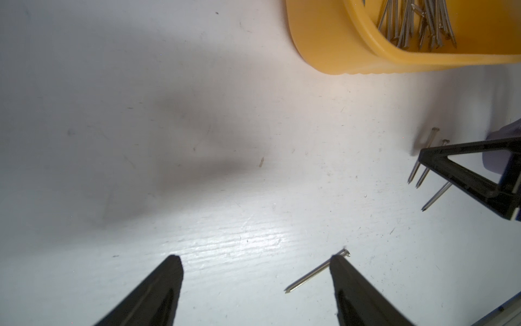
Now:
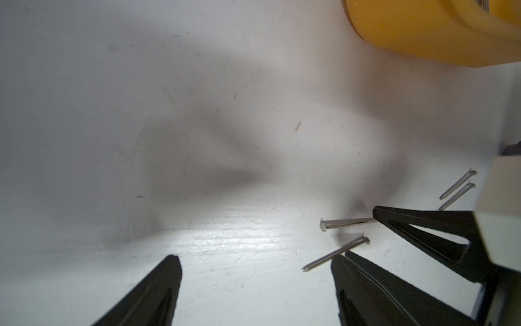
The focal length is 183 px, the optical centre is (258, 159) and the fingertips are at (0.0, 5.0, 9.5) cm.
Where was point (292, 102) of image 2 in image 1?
[253, 142]
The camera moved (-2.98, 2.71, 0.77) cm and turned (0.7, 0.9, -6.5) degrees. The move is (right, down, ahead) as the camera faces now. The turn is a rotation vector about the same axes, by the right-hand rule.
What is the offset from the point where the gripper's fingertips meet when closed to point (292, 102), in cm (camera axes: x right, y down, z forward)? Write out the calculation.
Same point in image 1: (253, 142)
Lens distortion: small, but non-square pixels can throw off triangulation
Depth ≈ 13.2 cm
Right of the camera ≈ 2.5 cm
Down from the camera ≈ -3.8 cm
Offset = (right, down, depth) − fingertips = (2.5, -3.8, 13.2) − (0.0, 5.0, 9.5) = (2.5, -8.8, 3.7) cm
Between the fingers? no
